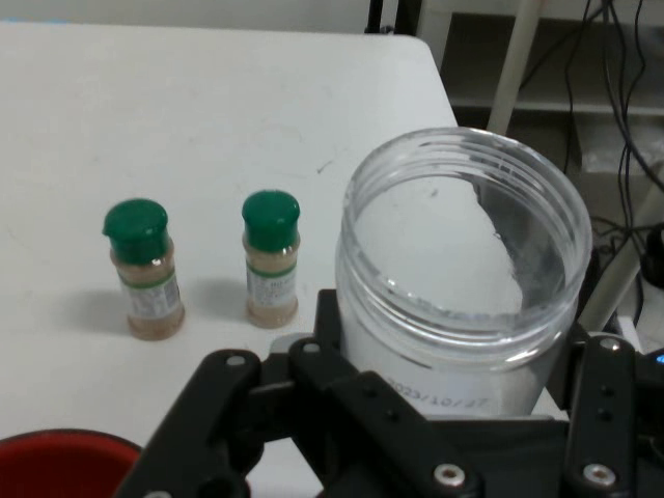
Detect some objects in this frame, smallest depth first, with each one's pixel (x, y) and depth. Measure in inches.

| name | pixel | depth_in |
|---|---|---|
| red bowl | [58, 463] | 12.6 |
| green-capped spice bottle | [142, 249] | 14.6 |
| green-capped spice bottle | [271, 242] | 15.1 |

